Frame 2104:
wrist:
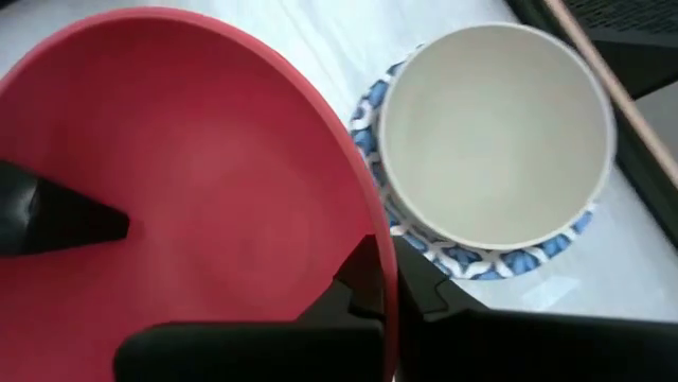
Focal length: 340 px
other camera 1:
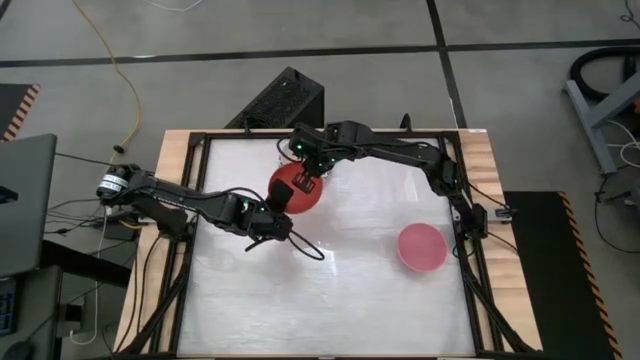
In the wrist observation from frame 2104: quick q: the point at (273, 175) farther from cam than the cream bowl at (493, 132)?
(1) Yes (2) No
2
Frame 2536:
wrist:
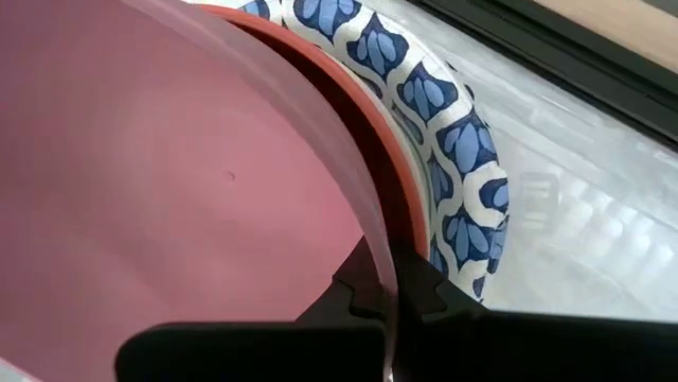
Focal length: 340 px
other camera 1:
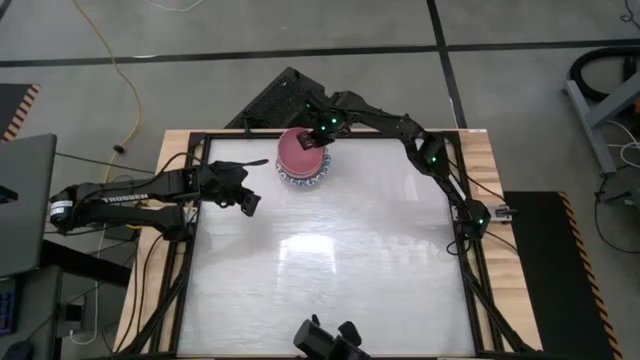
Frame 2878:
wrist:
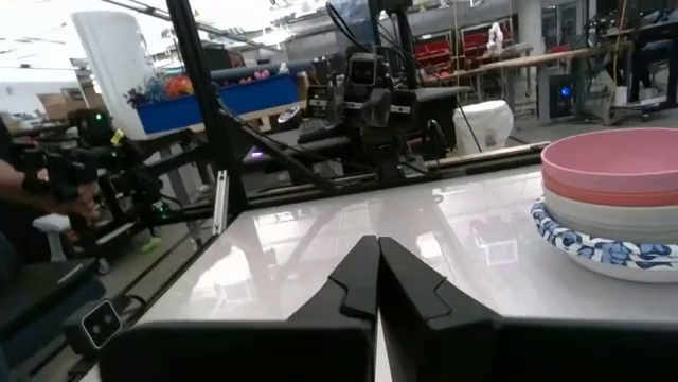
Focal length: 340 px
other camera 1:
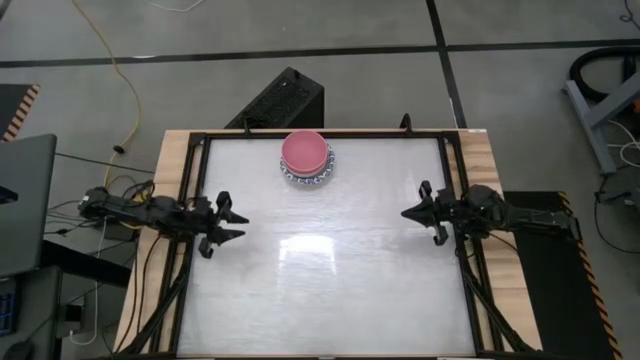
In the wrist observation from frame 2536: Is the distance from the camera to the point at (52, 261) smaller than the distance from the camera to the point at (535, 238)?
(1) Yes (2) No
1
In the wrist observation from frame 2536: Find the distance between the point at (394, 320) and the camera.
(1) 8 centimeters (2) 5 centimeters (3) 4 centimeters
1
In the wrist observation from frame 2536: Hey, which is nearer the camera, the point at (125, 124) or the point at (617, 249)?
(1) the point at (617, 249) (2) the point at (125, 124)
2
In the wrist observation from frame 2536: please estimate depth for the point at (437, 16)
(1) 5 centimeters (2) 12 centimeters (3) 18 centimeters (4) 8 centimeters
3
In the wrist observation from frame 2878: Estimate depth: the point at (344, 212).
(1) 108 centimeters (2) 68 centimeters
2
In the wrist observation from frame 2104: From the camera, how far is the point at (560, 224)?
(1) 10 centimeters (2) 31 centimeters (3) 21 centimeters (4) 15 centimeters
3
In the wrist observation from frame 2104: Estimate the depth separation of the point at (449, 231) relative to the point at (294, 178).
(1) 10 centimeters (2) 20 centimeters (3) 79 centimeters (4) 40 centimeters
1
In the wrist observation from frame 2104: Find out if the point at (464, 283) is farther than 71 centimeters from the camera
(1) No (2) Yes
1
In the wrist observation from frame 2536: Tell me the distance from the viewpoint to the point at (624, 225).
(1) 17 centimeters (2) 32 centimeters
1
